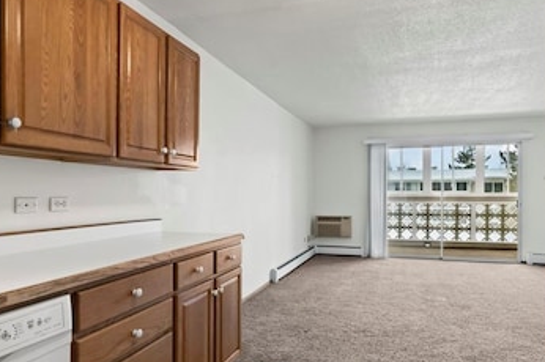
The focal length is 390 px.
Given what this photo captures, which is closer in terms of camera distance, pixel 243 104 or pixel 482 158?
pixel 243 104

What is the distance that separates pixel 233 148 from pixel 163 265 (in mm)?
2399

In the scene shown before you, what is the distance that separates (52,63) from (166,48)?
85 cm

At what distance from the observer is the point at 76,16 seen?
1688 millimetres

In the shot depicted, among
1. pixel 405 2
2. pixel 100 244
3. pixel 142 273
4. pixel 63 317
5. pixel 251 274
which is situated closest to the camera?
pixel 63 317

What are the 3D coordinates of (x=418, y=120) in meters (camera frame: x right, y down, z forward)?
(2.39, -0.99, 6.42)

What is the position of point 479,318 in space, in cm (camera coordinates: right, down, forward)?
(188, 125, 352)

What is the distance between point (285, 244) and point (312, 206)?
1.68 meters

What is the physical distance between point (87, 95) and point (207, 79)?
1.81 metres

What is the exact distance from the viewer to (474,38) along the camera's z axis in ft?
10.2

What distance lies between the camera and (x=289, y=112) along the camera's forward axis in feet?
19.3

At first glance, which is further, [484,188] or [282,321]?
[484,188]

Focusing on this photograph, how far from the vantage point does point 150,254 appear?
167 cm

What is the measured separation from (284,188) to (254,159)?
1.20m

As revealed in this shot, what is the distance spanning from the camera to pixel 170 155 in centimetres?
236

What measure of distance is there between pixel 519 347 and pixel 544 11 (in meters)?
2.38

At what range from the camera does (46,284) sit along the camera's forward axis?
44.9 inches

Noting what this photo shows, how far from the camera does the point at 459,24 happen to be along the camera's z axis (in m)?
2.86

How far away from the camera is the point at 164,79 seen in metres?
2.30

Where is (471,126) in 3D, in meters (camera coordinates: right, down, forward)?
(3.20, -0.87, 6.29)

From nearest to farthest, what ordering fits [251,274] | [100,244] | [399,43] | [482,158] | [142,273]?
1. [142,273]
2. [100,244]
3. [399,43]
4. [251,274]
5. [482,158]

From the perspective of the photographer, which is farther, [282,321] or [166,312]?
[282,321]

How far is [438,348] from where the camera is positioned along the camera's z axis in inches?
111
